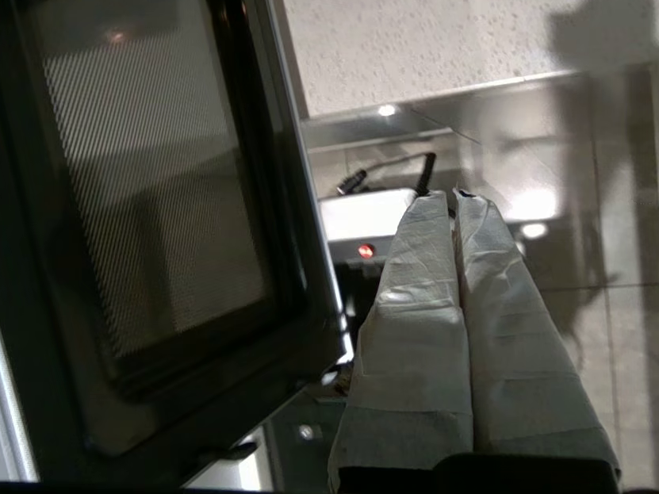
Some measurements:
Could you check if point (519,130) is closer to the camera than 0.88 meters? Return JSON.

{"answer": true}

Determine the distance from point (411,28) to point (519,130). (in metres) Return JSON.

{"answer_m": 0.118}

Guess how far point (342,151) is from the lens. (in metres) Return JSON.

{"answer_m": 0.441}

